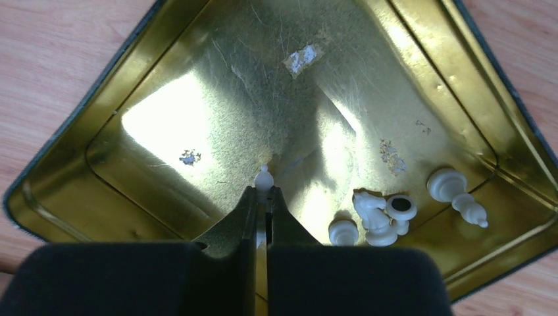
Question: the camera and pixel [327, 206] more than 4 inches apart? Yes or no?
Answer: Yes

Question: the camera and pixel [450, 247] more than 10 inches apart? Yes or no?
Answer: No

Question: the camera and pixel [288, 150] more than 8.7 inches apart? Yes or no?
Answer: No

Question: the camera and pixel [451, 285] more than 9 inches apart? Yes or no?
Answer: No

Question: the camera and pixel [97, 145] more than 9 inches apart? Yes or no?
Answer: No

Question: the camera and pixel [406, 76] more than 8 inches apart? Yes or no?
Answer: No

